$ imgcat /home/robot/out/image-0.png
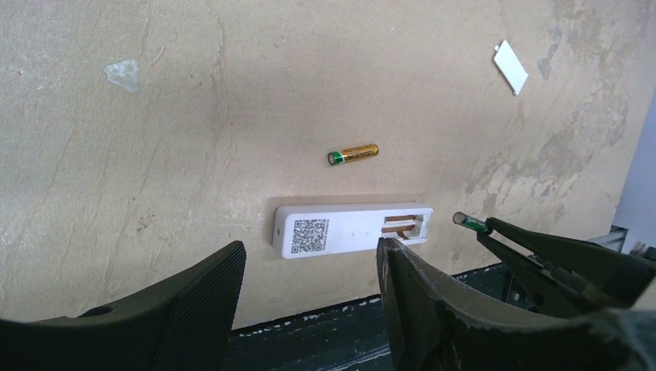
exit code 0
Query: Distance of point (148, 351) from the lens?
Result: approximately 68 millimeters
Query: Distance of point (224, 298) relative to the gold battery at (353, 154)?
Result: approximately 166 millimeters
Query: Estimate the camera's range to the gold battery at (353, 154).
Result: approximately 260 millimeters
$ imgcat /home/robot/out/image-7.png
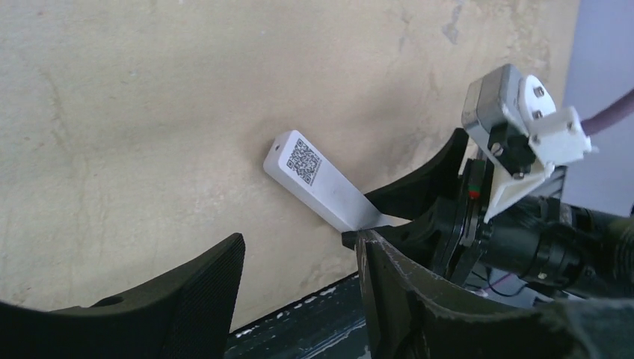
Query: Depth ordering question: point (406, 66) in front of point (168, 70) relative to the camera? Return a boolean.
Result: false
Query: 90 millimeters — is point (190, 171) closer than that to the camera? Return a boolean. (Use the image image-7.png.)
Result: false
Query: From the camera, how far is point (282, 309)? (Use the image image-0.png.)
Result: approximately 274 millimeters
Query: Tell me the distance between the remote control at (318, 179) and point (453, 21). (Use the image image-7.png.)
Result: approximately 254 millimeters
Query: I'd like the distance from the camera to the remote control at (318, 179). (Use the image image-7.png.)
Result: approximately 251 millimeters
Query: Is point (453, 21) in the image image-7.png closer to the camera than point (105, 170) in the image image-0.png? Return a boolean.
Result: false
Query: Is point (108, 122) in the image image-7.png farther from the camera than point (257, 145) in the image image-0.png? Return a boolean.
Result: false
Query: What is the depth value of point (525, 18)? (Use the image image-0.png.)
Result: approximately 340 millimeters
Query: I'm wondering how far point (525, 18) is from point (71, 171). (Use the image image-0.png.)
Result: approximately 412 millimeters
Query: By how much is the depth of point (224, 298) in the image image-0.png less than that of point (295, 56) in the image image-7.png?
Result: 137 millimeters
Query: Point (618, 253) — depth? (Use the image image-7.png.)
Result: approximately 168 millimeters
